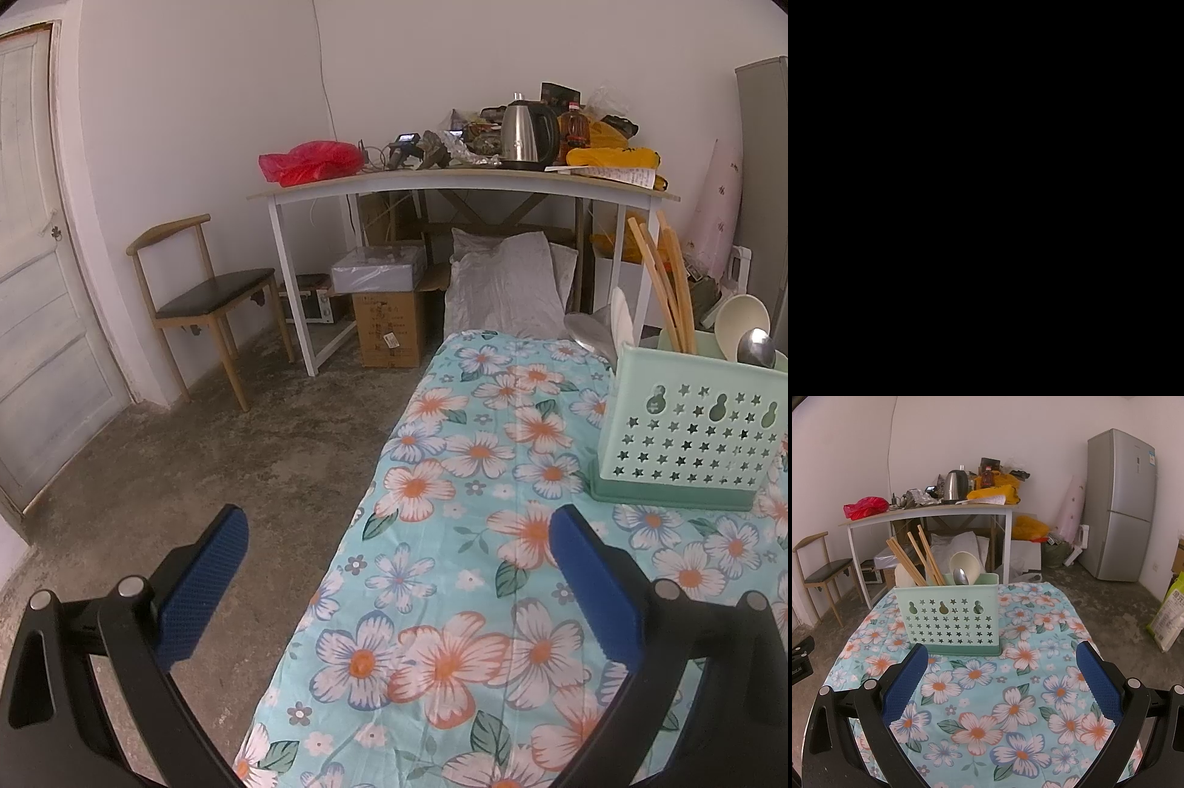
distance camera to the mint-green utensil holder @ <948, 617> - 1.0 feet.
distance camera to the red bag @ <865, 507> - 3.0 feet.
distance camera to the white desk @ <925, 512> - 2.9 feet.
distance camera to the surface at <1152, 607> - 4.1 feet.
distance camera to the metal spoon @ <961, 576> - 0.9 feet.
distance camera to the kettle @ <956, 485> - 3.1 feet.
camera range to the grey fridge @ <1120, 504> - 4.1 feet.
